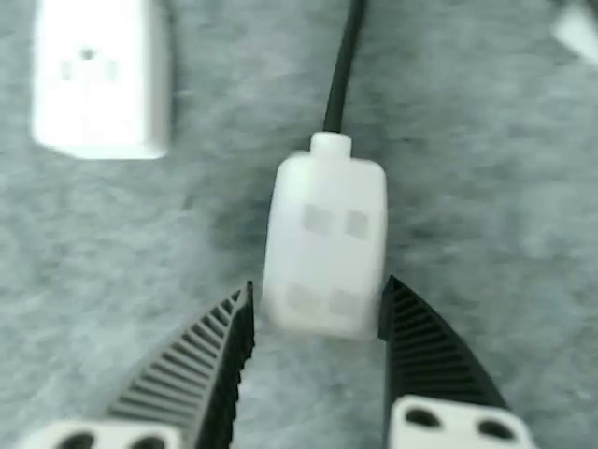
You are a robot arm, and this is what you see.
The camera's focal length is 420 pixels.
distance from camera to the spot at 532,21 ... 0.126 m.
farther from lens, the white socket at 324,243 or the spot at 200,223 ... The spot at 200,223.
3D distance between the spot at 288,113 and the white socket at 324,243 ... 0.047 m.
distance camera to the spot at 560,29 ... 0.123 m.
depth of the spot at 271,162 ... 0.132 m.
